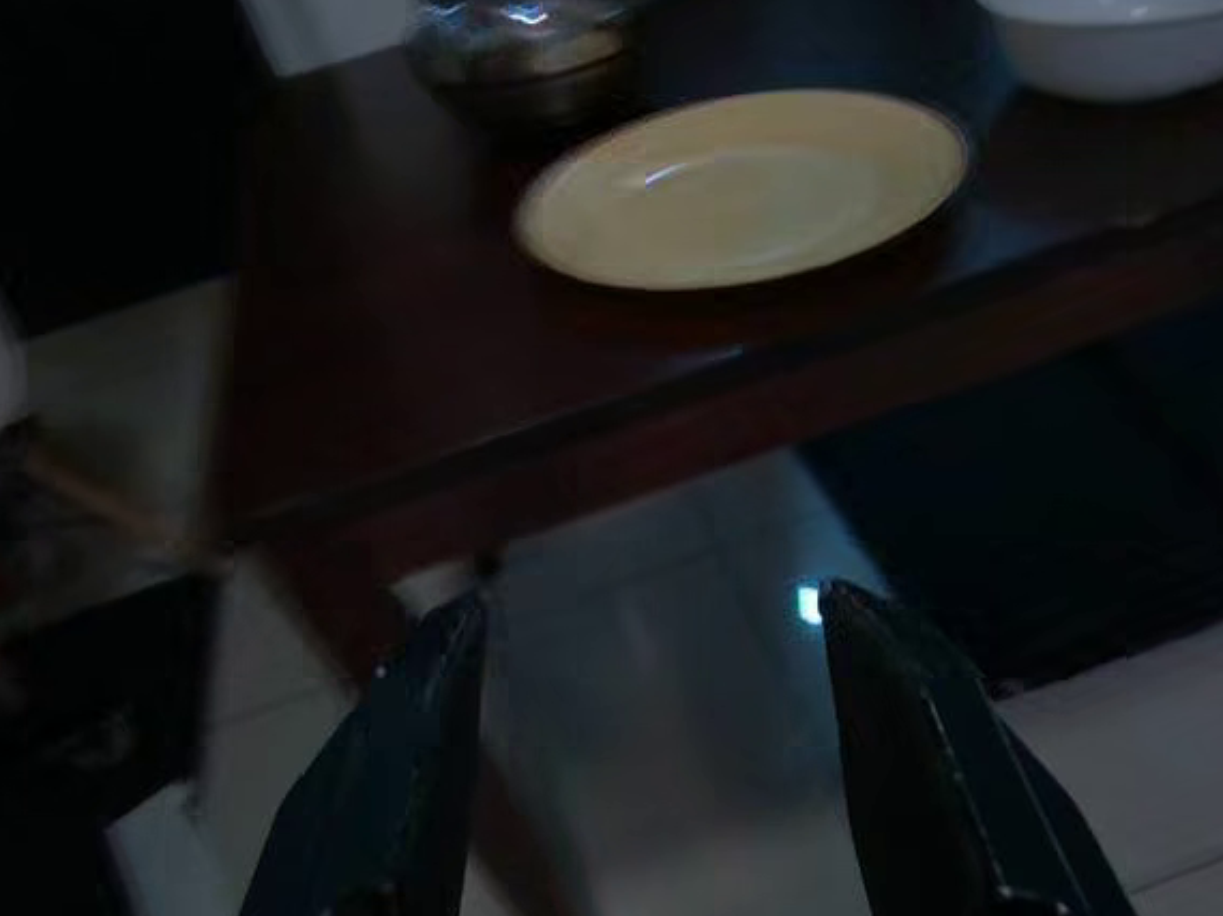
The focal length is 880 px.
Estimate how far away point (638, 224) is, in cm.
45.1
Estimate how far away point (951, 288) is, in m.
0.356
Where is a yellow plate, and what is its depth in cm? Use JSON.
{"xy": [741, 189], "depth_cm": 46.6}
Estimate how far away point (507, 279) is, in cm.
43.8
